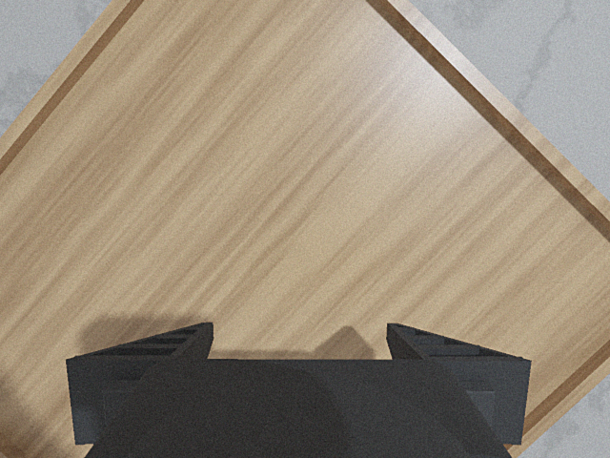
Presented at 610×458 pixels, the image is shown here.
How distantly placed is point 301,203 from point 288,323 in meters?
0.064

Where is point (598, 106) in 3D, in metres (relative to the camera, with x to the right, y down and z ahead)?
(0.147, -0.061, 0.198)

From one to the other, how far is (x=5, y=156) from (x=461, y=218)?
232mm

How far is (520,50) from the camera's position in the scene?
196 millimetres

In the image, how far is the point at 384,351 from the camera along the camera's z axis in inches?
8.34

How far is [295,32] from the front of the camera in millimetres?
195

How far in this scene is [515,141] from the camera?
0.198m

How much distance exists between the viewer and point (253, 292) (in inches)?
8.27

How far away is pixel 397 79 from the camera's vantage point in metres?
0.196

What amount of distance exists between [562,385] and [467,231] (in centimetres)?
9.8

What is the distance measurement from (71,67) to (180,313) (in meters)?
0.133

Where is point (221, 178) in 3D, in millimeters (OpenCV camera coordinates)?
(-43, -26, 204)

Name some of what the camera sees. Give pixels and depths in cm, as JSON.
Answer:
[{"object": "tray", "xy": [287, 204], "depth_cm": 20.4}]

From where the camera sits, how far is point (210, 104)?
20.0 cm

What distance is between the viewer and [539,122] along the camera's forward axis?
20.0cm
